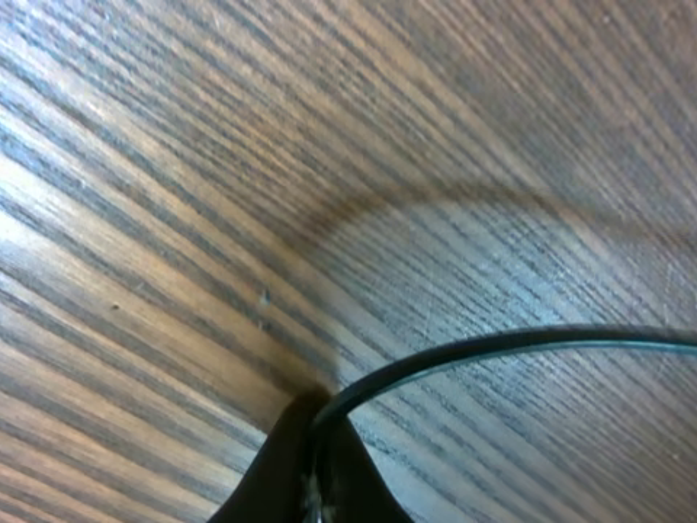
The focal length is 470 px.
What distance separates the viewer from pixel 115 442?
0.089 meters

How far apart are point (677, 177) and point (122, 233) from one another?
10.0 cm

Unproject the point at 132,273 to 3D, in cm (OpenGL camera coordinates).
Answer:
(-3.6, -0.2, -7.7)

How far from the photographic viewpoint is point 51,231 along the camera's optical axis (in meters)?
0.072

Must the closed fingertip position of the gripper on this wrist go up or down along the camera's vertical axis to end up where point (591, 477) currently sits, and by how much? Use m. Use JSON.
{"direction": "down", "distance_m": 0.020}

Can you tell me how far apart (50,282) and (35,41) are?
0.121ft

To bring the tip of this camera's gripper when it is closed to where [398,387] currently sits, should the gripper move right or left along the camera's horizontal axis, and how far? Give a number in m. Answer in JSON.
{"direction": "right", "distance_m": 0.017}

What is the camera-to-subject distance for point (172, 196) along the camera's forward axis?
0.241 feet

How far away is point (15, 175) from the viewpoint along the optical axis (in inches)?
2.66

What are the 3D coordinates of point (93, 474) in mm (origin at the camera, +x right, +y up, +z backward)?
(-51, -43, -91)

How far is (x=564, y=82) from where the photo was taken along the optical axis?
8.0 cm

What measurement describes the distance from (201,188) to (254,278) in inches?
0.71

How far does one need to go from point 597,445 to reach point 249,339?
3.49 inches

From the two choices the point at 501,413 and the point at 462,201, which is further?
the point at 501,413

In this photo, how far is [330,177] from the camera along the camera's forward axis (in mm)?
78

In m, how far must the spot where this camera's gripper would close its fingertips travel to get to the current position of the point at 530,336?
0.048

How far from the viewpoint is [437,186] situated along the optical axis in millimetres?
82

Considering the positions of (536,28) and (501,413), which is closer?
(536,28)

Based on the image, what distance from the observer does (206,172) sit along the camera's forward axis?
0.073 metres

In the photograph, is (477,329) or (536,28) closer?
(536,28)

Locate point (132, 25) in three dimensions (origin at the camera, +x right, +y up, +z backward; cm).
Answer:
(-3.0, 3.3, -6.4)

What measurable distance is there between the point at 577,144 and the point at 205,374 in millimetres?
79

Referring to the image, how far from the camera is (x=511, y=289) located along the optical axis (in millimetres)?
94

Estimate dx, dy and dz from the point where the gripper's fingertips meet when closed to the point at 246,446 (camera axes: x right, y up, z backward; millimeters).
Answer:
(-14, -4, -1)

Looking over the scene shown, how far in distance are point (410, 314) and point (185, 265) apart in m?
0.042
